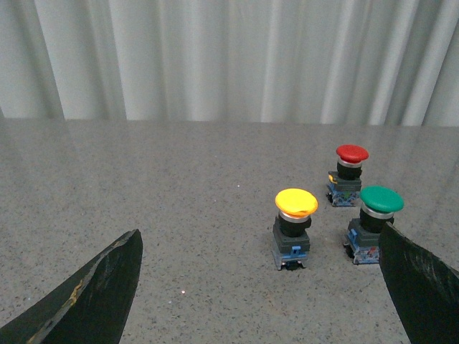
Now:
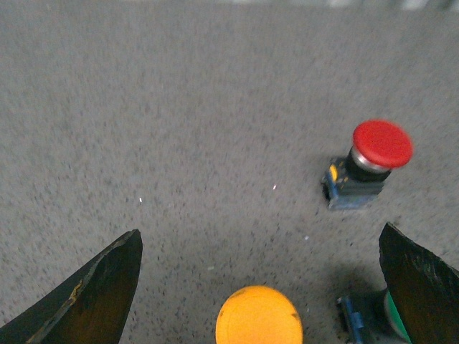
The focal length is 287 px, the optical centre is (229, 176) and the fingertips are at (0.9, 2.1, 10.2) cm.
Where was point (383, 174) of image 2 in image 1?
[358, 169]
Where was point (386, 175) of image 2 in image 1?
[360, 171]
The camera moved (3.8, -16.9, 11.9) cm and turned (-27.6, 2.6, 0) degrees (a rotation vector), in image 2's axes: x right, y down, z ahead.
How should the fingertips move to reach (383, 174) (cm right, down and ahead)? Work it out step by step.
Match in image 1: (358, 169)
Lens distortion: small
Without the rotation = (358, 169) rotated by (27.6, -2.6, 0) degrees = (359, 19)
Disparity in y = 19 - 174 = -155 px
Pixels from centre = 19 - 176 = -157 px
Depth = (focal length × move down - pixels from centre × move ahead) / disparity = (287 × (-16.9) - (-157) × 11.9) / (-155) = (-4850.3 - (-1868.3)) / (-155) = -2982 / (-155) = 19.2 cm
Right of the camera = (x - centre x) × depth / focal length = (383 - 229) × 19.2 / 287 = 10.3 cm
Down from the camera = (y - centre y) × depth / focal length = (174 - 176) × 19.2 / 287 = -0.1 cm
Offset = (right, down, depth) - fingertips = (10.3, -0.1, 19.2) - (0.9, 2.1, 10.2) = (9.4, -2.2, 9.0) cm
Between the fingers? no
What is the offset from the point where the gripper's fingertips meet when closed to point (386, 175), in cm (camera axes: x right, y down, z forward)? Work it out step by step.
Match in image 1: (360, 171)
Lens distortion: small
Without the rotation = (360, 171) rotated by (27.6, -2.6, 0) degrees = (361, 21)
Disparity in y = 21 - 175 = -154 px
Pixels from centre = 21 - 176 = -155 px
Depth = (focal length × move down - pixels from centre × move ahead) / disparity = (287 × (-16.9) - (-155) × 11.9) / (-154) = (-4850.3 - (-1844.5)) / (-154) = -3005.8 / (-154) = 19.5 cm
Right of the camera = (x - centre x) × depth / focal length = (386 - 229) × 19.5 / 287 = 10.7 cm
Down from the camera = (y - centre y) × depth / focal length = (175 - 176) × 19.5 / 287 = -0.1 cm
Offset = (right, down, depth) - fingertips = (10.7, -0.1, 19.5) - (0.9, 2.1, 10.2) = (9.8, -2.2, 9.3) cm
Between the fingers? no
